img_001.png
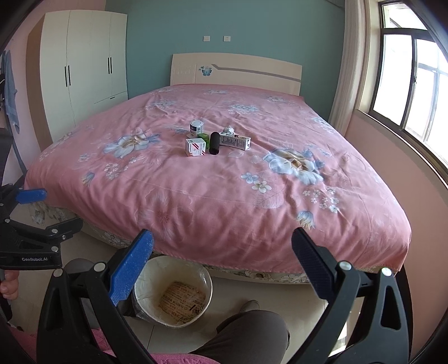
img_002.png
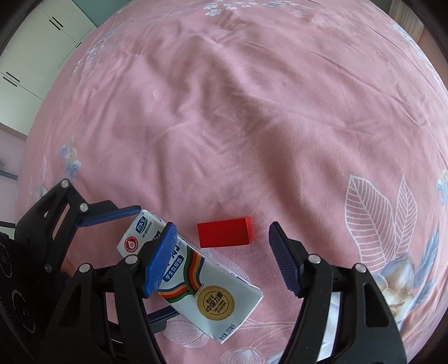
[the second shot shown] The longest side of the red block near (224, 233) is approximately 40 mm.
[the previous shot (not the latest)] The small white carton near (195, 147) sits 524 mm from the camera.
